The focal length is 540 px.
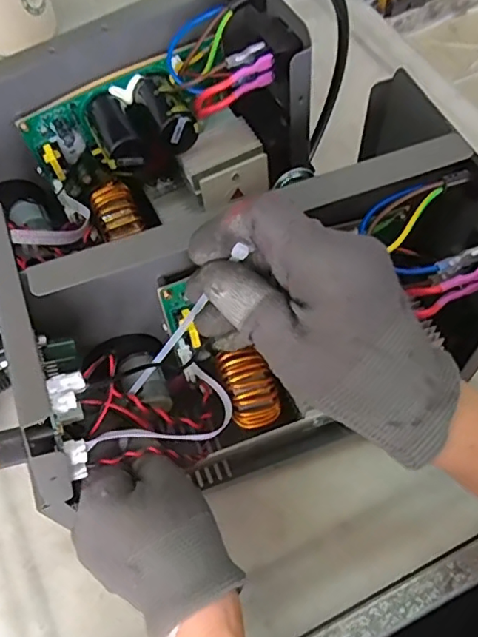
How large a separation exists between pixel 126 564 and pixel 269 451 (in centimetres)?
14.6

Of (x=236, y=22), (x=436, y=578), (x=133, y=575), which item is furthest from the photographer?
(x=236, y=22)

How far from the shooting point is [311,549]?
358 millimetres

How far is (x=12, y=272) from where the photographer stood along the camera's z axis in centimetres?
26.2

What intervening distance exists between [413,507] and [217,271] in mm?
232

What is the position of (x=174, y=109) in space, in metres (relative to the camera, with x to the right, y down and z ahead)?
(-0.042, -0.132, 0.361)

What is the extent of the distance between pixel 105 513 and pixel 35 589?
141 mm

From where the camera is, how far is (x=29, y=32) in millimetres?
628

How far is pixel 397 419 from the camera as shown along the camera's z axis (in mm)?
225

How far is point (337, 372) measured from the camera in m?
0.220

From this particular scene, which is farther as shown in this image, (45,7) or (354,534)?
(45,7)

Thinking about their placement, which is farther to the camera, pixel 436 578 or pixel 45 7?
pixel 45 7

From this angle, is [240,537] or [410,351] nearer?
[410,351]

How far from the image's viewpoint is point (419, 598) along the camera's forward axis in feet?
1.094

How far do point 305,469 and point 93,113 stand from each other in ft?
0.940

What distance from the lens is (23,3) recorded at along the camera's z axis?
1.994ft

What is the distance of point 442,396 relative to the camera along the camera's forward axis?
228mm

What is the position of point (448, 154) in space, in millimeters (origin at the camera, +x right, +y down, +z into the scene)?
(108, -83, 294)

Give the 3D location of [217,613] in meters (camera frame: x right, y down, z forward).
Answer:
(-0.010, 0.143, 0.247)

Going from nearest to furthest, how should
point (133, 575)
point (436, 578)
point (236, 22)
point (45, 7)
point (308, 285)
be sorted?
point (308, 285) < point (133, 575) < point (436, 578) < point (236, 22) < point (45, 7)

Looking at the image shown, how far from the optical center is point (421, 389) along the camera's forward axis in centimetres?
22.5

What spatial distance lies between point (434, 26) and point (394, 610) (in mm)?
737

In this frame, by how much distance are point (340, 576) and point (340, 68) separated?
387 millimetres
